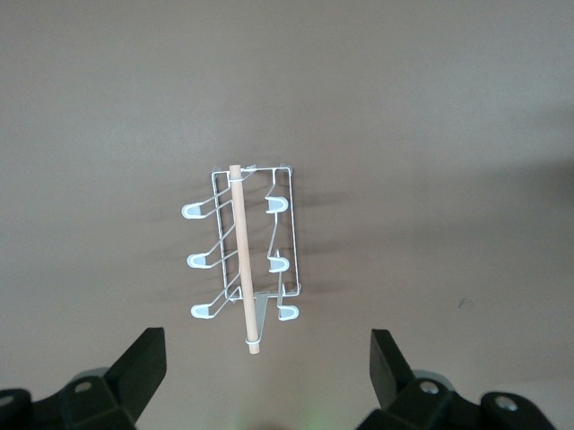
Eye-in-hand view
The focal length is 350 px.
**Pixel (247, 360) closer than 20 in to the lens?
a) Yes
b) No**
b

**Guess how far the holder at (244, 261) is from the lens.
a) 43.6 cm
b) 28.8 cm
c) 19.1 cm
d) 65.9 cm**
a

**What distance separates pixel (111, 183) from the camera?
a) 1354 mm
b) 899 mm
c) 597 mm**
c

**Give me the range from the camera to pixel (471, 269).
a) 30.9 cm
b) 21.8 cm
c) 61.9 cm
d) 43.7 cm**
c

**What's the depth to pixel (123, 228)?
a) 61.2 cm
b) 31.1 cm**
a

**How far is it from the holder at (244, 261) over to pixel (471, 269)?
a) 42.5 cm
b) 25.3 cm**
a

